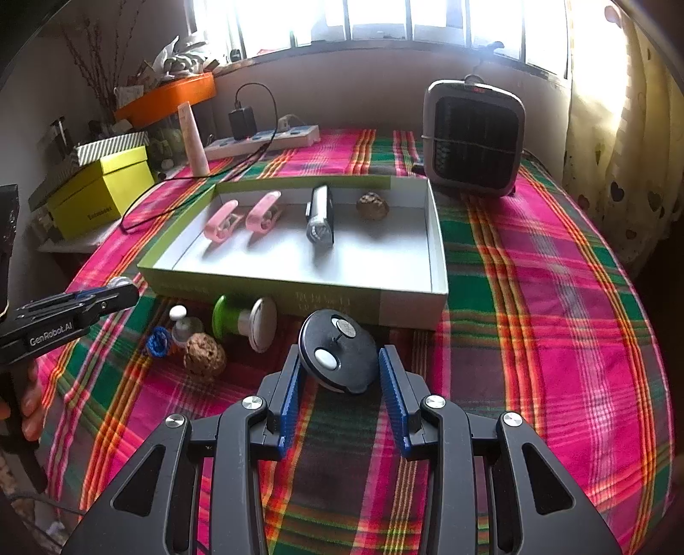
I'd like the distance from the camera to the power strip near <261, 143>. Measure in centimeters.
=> ~43 centimeters.
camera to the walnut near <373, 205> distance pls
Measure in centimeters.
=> ~23 centimeters.
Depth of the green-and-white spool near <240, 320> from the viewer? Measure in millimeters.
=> ~151 millimeters.
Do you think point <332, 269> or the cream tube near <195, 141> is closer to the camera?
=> Point <332, 269>.
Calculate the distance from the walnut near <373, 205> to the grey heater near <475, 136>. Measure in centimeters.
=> ~14 centimeters.
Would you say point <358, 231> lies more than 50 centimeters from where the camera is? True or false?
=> False.
